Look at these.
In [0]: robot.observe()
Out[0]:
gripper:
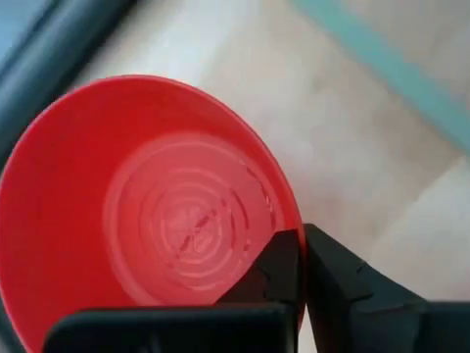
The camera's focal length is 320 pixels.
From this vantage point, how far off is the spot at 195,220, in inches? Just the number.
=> 5.4
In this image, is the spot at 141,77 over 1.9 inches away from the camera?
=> Yes.
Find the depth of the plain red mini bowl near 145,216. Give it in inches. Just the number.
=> 5.7
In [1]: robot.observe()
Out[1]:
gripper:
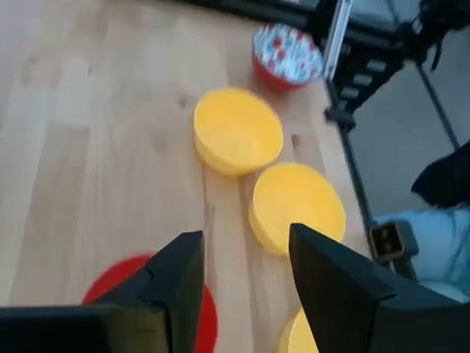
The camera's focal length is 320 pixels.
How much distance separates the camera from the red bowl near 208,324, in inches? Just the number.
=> 11.3
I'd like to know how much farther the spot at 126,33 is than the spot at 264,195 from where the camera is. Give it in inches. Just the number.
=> 2.6
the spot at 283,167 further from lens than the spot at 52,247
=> Yes.
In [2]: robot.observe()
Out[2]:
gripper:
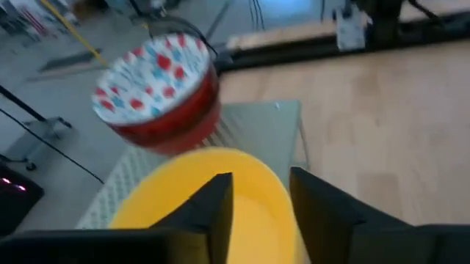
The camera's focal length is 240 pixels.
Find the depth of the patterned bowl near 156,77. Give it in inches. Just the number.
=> 10.4
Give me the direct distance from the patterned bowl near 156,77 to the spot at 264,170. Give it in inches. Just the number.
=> 7.1
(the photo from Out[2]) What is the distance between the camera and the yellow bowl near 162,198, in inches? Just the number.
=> 6.9
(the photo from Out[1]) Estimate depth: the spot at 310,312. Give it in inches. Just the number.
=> 3.5
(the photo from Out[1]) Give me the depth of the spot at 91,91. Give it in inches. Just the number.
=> 15.6
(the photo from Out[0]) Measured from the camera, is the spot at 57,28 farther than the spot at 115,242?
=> Yes.
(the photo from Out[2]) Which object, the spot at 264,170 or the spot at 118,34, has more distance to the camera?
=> spot at 118,34
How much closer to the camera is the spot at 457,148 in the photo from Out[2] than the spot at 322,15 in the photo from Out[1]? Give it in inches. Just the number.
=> 11.3
